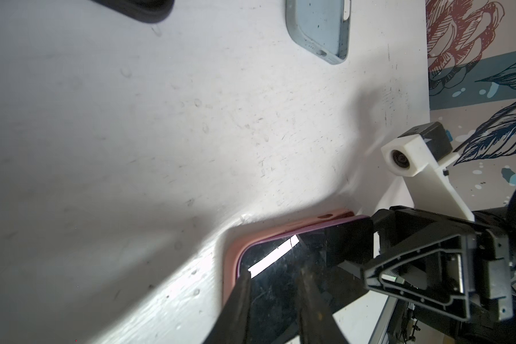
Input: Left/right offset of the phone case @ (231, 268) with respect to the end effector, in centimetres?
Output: 2.4 left
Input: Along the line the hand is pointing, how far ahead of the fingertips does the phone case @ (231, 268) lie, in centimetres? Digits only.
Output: 1.5
